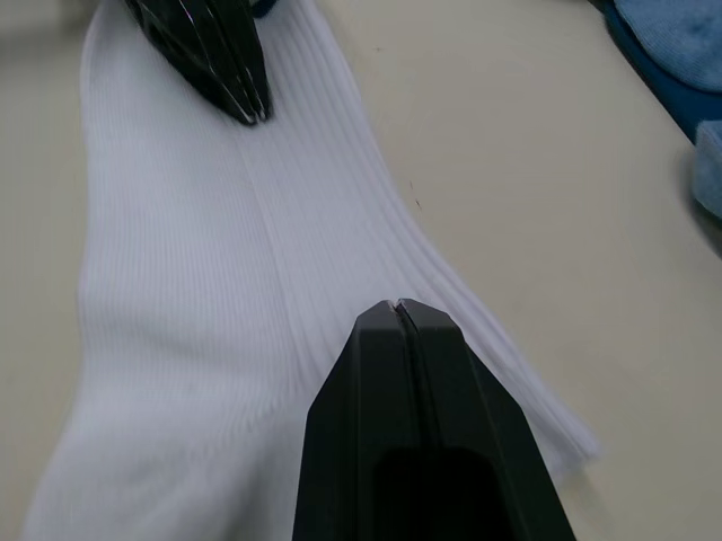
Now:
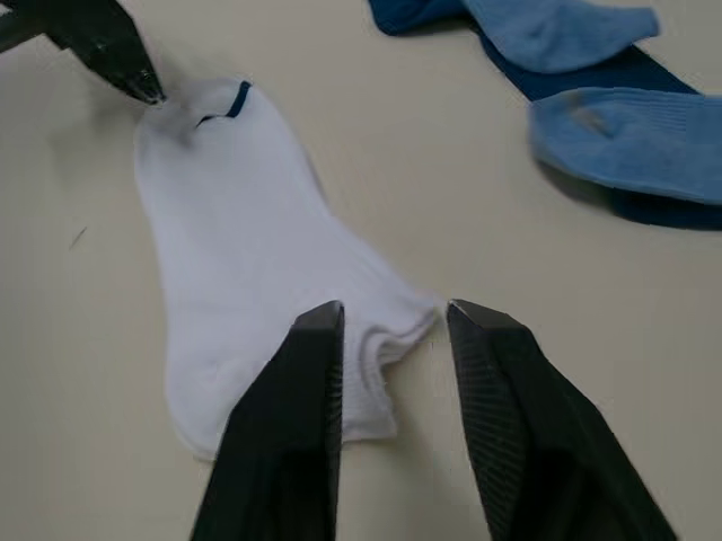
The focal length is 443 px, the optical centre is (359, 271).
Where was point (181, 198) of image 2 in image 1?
[150, 131]
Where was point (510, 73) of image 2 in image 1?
[648, 73]
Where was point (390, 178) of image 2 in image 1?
[488, 183]
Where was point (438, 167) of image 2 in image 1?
[557, 184]
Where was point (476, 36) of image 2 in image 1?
[599, 11]
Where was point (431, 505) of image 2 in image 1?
out of view
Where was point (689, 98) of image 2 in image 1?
out of view
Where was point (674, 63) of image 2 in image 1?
out of view
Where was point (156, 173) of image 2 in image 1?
[117, 78]
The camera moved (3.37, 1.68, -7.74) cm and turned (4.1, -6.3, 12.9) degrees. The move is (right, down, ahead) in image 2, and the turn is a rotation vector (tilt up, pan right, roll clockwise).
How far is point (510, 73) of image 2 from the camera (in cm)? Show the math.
Same point in image 1: (648, 73)
Lens distortion: small
With the camera's turn undone = (648, 73) rotated by (-4.1, 6.3, -12.9) degrees = (659, 30)
Shift in x = 659 - 510 = 149 px
Pixels from centre = 659 - 359 = 300 px
Depth = (focal length * move right - pixels from centre * move ahead) / shift = (443 * 3.37 - 300 * (-7.74)) / 149 = (1492.91 - (-2322)) / 149 = 3814.91 / 149 = 25.6 cm
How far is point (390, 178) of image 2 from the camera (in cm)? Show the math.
Same point in image 1: (488, 183)
Lens distortion: small
With the camera's turn undone = (488, 183) rotated by (-4.1, 6.3, -12.9) degrees = (520, 180)
Shift in x = 520 - 390 = 130 px
Pixels from centre = 520 - 359 = 161 px
Depth = (focal length * move right - pixels from centre * move ahead) / shift = (443 * 3.37 - 161 * (-7.74)) / 130 = (1492.91 - (-1246.14)) / 130 = 2739.05 / 130 = 21.1 cm
